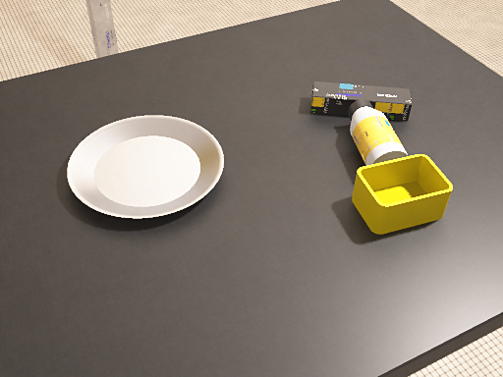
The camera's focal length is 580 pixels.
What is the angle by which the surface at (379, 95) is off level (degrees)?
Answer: 0°.
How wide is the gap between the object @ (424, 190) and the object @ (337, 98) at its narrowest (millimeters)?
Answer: 111 mm.
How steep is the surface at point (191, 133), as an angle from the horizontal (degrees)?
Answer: 24°.
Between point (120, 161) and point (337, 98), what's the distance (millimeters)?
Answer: 273 mm.
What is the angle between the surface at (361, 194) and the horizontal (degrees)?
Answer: 90°.
